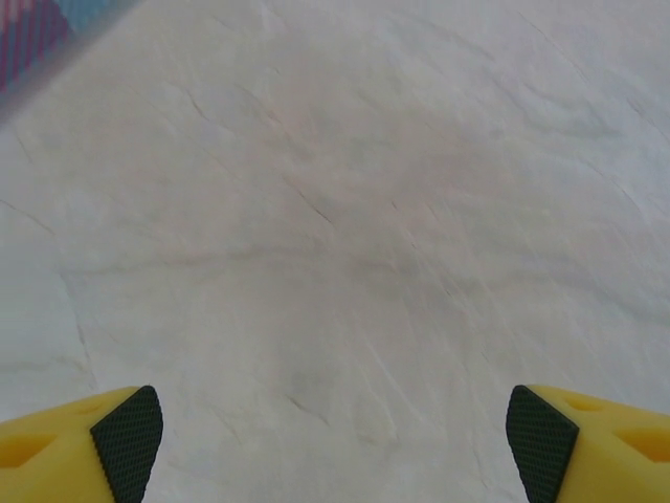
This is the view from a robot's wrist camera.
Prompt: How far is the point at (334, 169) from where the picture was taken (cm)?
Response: 25.0 centimetres.

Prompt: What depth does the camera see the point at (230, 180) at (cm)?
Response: 24.4 centimetres.

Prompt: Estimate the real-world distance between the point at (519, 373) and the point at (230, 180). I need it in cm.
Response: 19.4 centimetres.

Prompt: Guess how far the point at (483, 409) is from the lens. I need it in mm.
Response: 210 millimetres.

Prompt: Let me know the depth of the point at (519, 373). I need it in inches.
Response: 8.6 inches.

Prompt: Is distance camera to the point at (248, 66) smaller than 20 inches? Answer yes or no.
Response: Yes.

